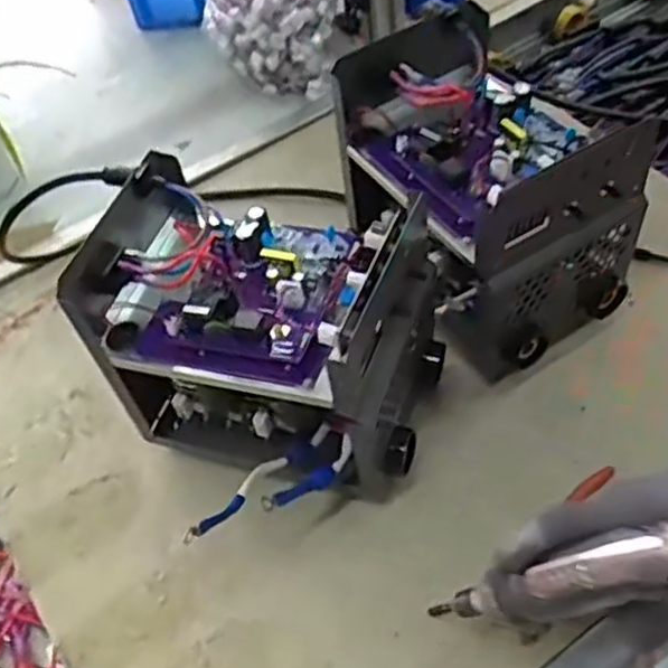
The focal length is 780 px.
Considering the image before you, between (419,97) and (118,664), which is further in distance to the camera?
(419,97)

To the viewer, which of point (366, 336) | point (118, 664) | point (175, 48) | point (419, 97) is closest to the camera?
point (366, 336)

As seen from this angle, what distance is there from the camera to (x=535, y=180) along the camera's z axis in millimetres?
520

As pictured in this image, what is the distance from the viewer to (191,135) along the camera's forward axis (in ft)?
2.980

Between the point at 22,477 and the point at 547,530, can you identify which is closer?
the point at 547,530

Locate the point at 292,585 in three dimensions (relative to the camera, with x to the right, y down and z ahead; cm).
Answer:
(-3.1, 18.9, 57.1)

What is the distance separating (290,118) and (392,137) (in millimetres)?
310

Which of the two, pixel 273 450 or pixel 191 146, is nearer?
pixel 273 450

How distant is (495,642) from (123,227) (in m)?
0.419

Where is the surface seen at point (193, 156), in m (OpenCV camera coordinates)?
(-0.159, -0.200, 0.900)

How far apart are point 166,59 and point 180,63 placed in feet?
0.102

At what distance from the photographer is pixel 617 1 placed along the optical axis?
1.050 metres

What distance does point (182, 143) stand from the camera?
905 millimetres

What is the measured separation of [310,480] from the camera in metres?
0.559

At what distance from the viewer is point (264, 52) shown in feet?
2.875

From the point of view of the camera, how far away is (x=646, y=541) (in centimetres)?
37.9

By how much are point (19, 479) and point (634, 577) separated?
0.495 m

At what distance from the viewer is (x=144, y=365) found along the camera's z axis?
54.0 centimetres

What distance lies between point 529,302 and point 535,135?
12.7 cm

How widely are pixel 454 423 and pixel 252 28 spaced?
0.509m

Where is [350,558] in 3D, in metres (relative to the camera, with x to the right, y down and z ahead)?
(0.013, 0.168, 0.570)

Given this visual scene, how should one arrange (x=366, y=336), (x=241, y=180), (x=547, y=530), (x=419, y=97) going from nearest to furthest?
1. (x=547, y=530)
2. (x=366, y=336)
3. (x=419, y=97)
4. (x=241, y=180)

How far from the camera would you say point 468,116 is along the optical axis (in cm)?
61.7
